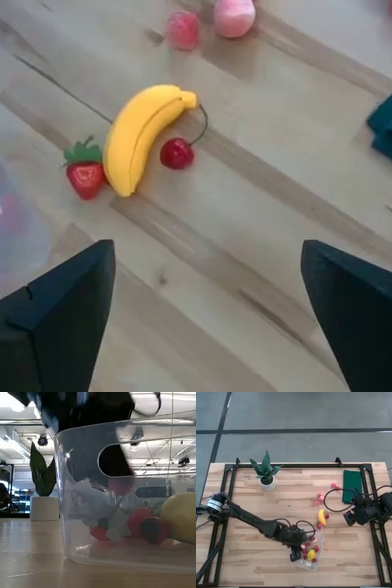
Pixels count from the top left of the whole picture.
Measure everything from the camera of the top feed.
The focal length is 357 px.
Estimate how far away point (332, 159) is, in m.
0.261
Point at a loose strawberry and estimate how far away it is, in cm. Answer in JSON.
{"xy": [85, 175], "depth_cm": 27.5}
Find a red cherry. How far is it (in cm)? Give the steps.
Location: (177, 154)
Opposite edges: (164, 166), (188, 143)
Size in the image = √((188 − 164)² + (166 − 143)²) = 33 px
Actual size ≈ 2.5 cm
Distance from the camera = focal length × actual size / size in the image = 357 × 2.5 / 33 = 27.0 cm
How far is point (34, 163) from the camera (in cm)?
31.7
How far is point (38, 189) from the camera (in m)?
0.313
